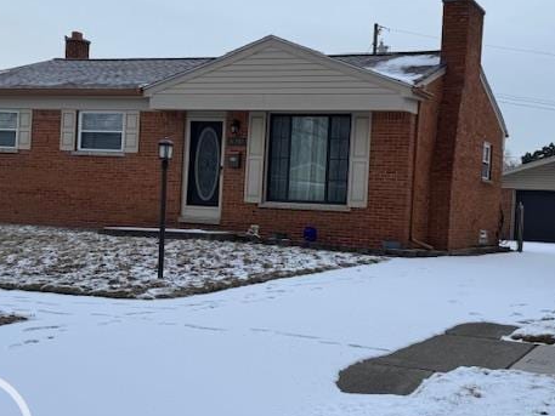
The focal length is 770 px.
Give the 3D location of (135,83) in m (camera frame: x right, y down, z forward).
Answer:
(-3.15, -2.78, 17.19)

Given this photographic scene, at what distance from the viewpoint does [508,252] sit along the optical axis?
19.2 m

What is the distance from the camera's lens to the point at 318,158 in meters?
15.3

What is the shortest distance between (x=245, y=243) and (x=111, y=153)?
425 centimetres

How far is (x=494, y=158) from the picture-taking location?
1967cm

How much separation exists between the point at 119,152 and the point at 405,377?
41.1 ft

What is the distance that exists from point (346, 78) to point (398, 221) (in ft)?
9.40

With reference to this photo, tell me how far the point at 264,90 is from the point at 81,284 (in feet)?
23.6

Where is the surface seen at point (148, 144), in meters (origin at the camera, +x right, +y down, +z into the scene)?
(-2.76, -1.35, 16.59)

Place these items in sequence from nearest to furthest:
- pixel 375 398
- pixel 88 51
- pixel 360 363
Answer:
pixel 375 398, pixel 360 363, pixel 88 51

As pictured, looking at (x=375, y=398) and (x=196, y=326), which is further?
(x=196, y=326)

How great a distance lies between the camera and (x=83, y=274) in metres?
9.79

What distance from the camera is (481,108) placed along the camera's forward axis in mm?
18062

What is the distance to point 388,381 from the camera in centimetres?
528

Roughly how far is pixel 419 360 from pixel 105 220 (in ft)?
39.9

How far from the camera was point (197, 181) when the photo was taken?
53.7 ft

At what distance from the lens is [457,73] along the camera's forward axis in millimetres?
16175

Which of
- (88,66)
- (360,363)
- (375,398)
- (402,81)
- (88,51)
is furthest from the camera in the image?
(88,51)

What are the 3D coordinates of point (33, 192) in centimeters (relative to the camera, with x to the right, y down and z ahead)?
(-554, -36, 1762)

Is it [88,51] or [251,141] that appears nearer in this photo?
[251,141]

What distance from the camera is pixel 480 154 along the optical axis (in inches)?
718

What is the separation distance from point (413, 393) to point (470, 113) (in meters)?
12.9
